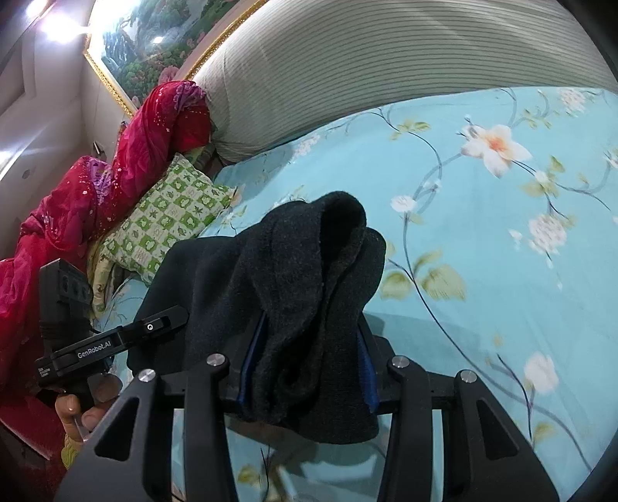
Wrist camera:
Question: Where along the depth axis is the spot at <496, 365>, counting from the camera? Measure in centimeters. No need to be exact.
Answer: Around 12 centimeters.

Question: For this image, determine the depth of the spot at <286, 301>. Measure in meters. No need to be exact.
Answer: Around 0.11 meters.

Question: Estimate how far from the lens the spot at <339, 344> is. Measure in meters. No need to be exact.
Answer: Around 0.10 meters.

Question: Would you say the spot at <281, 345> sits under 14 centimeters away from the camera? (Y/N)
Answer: Y.

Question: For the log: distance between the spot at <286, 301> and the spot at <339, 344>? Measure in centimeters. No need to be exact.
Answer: Around 3 centimeters.

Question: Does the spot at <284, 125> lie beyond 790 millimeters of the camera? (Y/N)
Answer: N.

